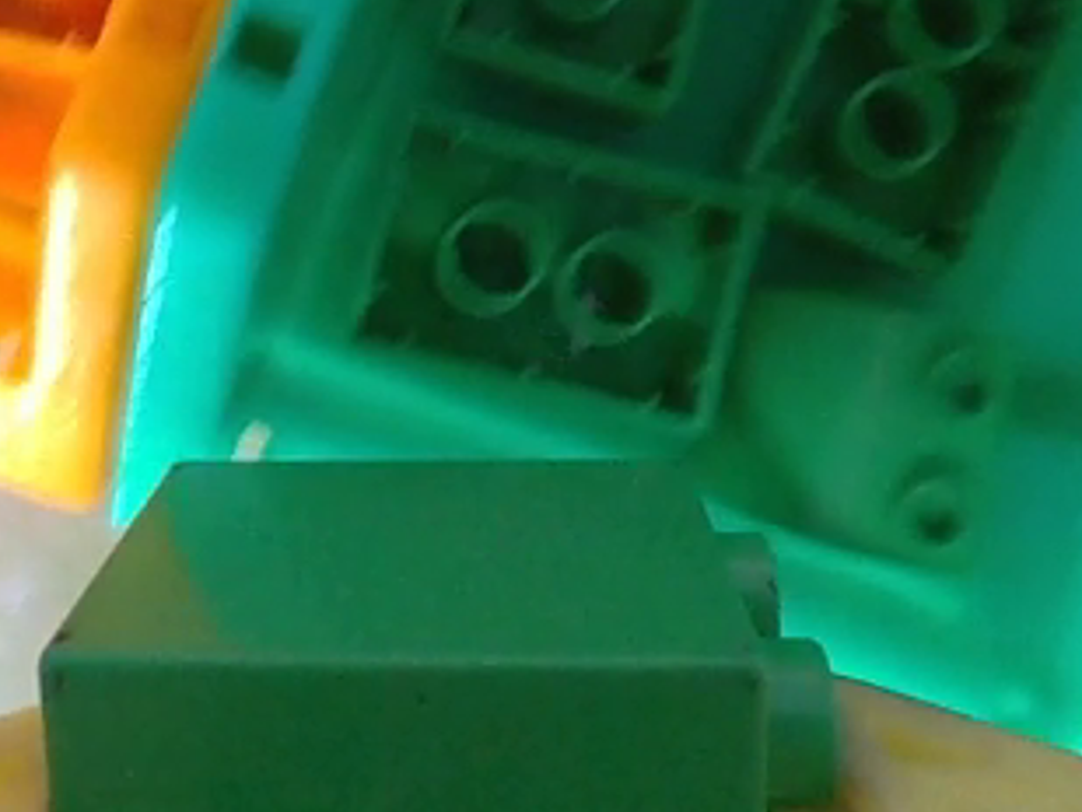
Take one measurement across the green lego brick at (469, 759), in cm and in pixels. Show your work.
True size ~ 4.2 cm
Endpoints: (50, 759), (835, 759)
Apparent size = 835 - 50 = 785 px
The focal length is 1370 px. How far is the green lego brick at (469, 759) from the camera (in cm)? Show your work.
Distance from the camera = focal length * true size / apparent size = 1370 * 4.2 / 785 = 7.3 cm
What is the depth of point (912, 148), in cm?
17.9
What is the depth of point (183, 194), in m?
0.12
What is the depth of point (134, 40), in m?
0.12
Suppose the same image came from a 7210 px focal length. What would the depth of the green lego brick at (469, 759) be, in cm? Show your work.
Distance from the camera = focal length * true size / apparent size = 7210 * 4.2 / 785 = 38.6 cm
